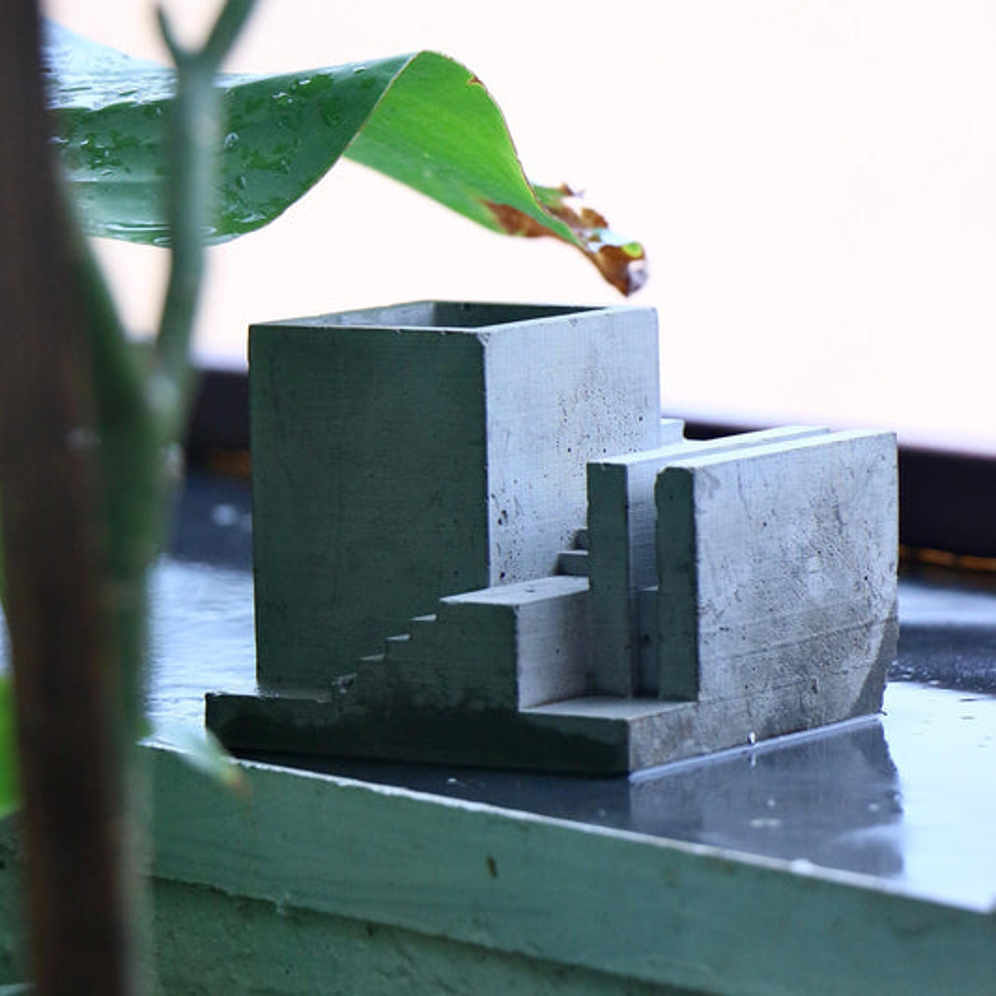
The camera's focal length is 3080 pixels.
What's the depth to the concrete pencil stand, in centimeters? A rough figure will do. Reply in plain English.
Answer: 60 cm from the camera.
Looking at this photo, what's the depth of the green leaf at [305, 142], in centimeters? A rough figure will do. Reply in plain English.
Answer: Its depth is about 51 cm.
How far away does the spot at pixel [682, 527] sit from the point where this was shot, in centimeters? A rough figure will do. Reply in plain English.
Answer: 56 cm or so.
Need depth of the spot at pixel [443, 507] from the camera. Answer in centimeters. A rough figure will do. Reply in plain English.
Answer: Around 59 cm.
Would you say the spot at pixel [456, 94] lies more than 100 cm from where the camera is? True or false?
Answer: false
